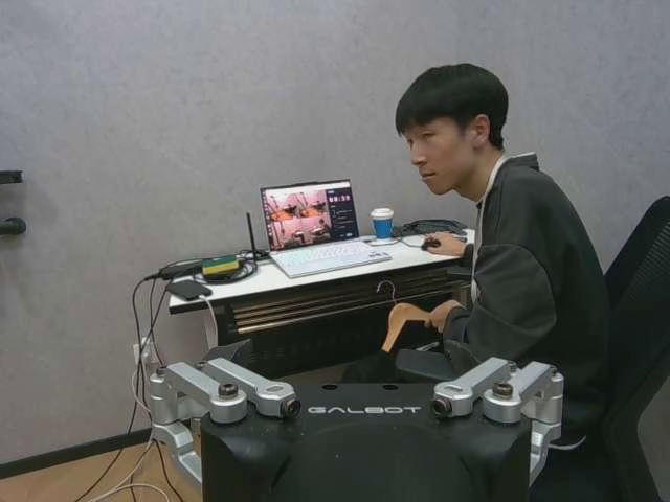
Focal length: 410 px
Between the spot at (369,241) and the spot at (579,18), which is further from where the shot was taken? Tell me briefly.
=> The more distant is the spot at (369,241).
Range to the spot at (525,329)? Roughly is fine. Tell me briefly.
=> Close to 71 centimetres.
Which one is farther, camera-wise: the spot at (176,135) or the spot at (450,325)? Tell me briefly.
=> The spot at (176,135).
